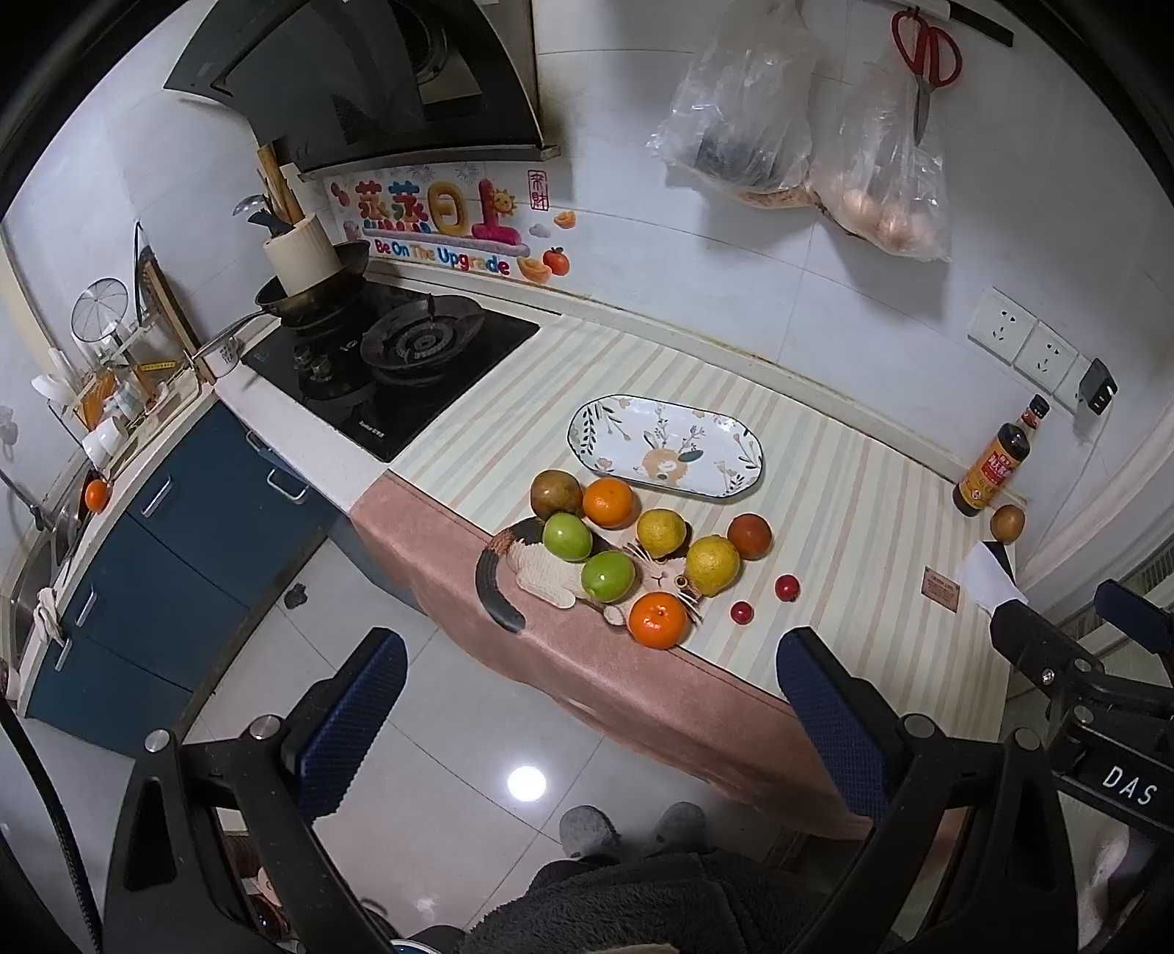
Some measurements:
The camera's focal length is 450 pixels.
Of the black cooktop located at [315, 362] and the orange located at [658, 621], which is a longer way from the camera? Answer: The black cooktop.
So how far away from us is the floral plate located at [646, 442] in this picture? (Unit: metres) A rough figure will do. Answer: 0.64m.
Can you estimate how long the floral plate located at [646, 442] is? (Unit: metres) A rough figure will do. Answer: 0.28m.
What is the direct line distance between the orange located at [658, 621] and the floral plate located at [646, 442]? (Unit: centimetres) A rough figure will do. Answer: 28cm.
